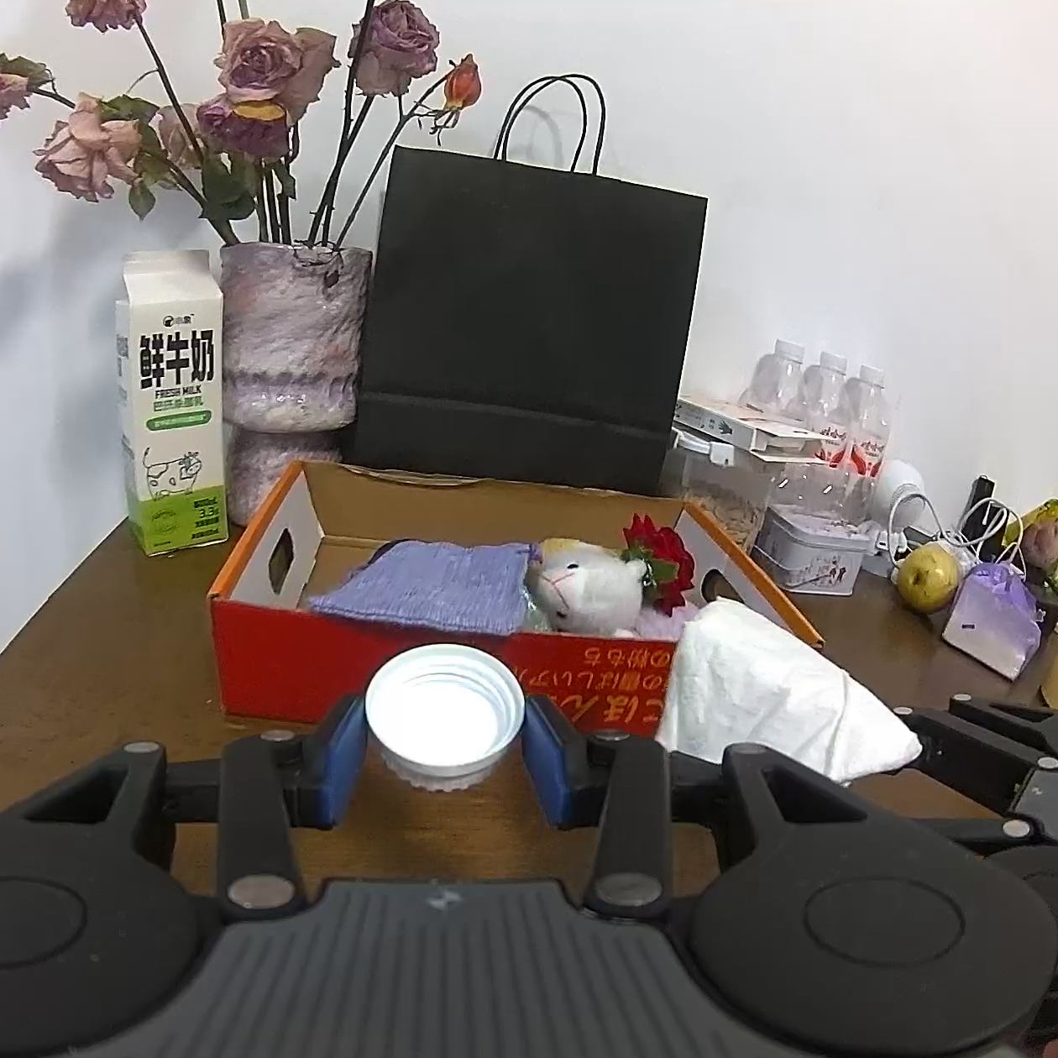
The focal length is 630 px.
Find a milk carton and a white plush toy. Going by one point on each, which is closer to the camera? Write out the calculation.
Milk carton: at (167, 322), depth ≈ 38.5 cm
White plush toy: at (587, 591), depth ≈ 32.8 cm
Compare the depths: 32.8 < 38.5
Closer: white plush toy
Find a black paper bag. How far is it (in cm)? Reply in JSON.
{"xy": [531, 303], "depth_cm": 44.1}
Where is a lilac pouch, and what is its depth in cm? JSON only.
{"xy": [984, 599], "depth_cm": 41.8}
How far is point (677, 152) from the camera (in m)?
0.47
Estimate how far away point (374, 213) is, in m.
0.50
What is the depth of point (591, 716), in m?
0.31
